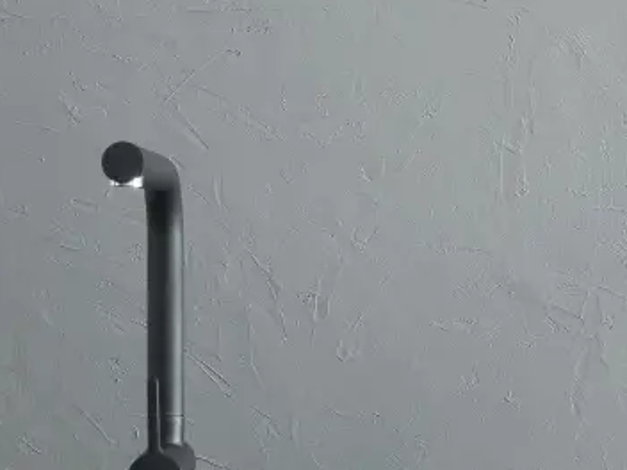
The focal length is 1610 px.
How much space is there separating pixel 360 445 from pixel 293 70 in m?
0.34

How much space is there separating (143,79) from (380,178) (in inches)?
8.9

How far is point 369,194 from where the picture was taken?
4.80 feet

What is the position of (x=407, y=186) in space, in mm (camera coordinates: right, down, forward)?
(84, -44, 1458)

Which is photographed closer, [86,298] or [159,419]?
[159,419]

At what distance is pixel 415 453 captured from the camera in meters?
1.47

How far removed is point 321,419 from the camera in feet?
4.85

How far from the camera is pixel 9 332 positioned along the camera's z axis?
151 cm

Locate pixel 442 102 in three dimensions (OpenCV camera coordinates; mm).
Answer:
(115, -119, 1452)

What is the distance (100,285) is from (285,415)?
0.20m

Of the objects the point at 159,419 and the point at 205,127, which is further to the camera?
the point at 205,127

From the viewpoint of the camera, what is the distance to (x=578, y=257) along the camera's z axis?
4.71 feet

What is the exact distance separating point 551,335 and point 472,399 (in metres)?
0.09

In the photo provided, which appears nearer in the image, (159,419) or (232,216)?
(159,419)

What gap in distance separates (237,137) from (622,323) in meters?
0.38

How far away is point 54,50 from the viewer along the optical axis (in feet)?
4.92

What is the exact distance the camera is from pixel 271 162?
1474mm

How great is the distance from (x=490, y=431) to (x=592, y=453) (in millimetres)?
94

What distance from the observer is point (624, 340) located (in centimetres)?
143

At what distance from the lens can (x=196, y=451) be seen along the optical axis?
1485 mm

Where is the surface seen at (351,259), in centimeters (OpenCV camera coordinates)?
(3, 2, 147)
